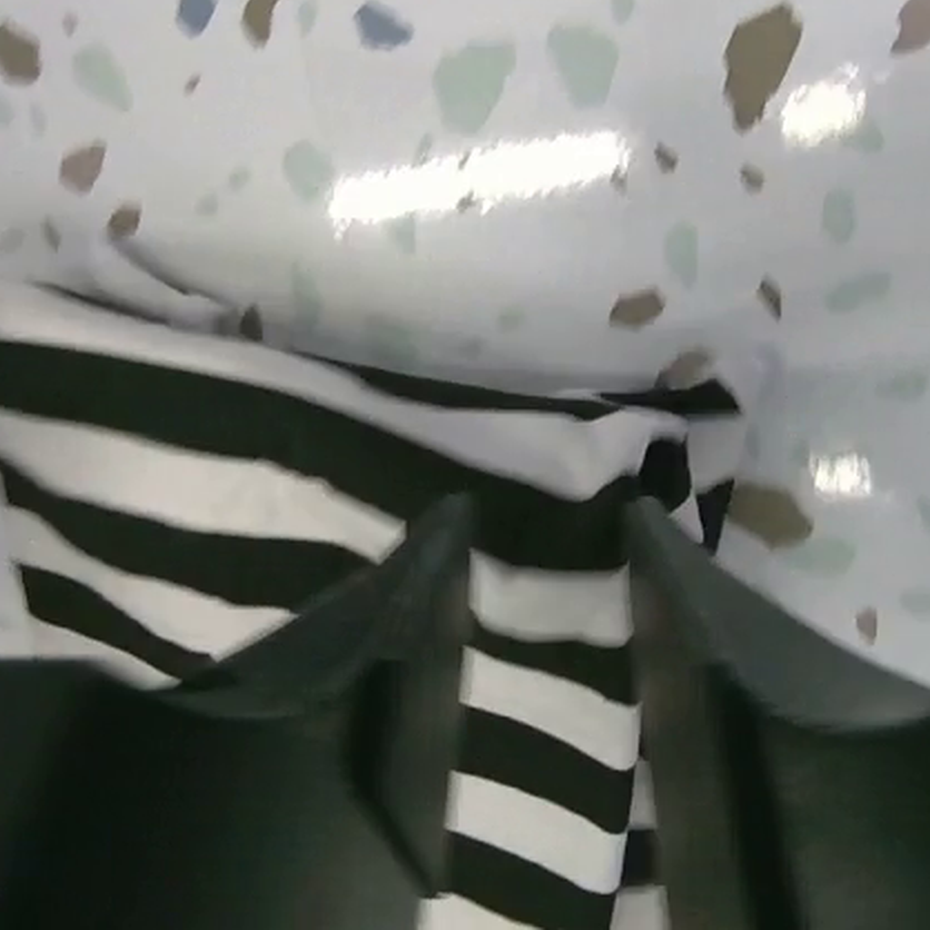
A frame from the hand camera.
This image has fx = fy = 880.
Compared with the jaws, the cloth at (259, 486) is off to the left.
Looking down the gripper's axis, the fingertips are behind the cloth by 46 mm.
